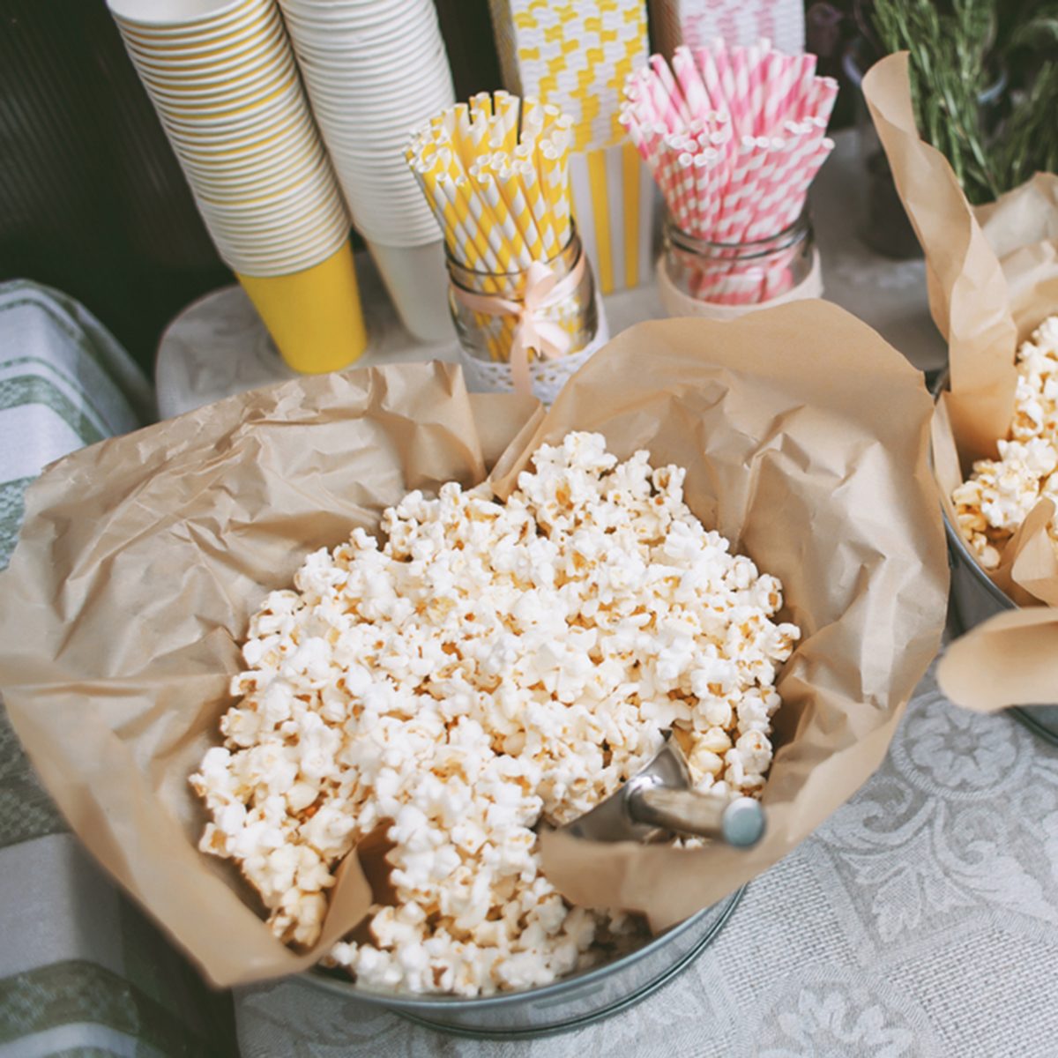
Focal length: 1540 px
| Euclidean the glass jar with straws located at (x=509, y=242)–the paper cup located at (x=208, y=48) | 7.9 in |
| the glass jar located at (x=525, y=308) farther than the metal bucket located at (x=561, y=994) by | 7.7 in |
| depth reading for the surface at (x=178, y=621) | 32.7 in |
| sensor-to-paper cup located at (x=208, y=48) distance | 34.1 in |
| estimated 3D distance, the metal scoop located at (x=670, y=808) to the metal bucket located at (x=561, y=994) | 4.2 in |
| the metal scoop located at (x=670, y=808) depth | 27.2 in |
